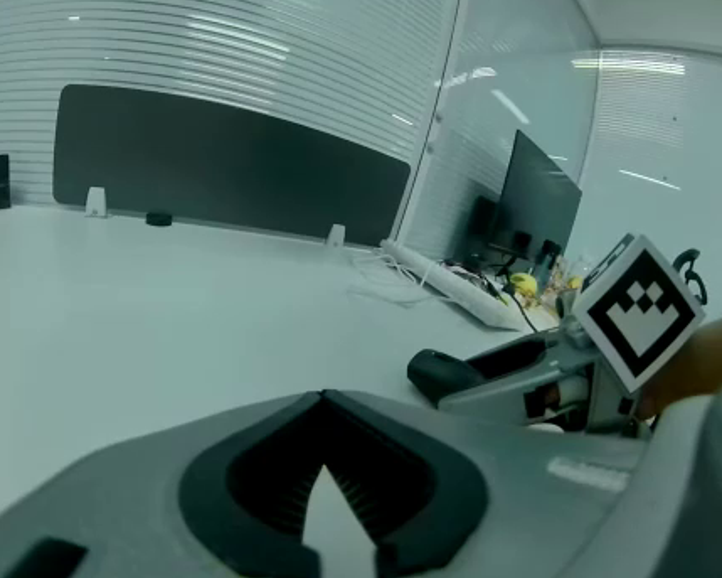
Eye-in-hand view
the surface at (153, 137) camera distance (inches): 12.3
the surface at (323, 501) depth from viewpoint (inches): 4.8
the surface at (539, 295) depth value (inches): 32.9
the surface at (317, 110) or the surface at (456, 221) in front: surface at (317, 110)
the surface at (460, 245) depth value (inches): 34.0
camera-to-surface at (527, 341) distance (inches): 8.9
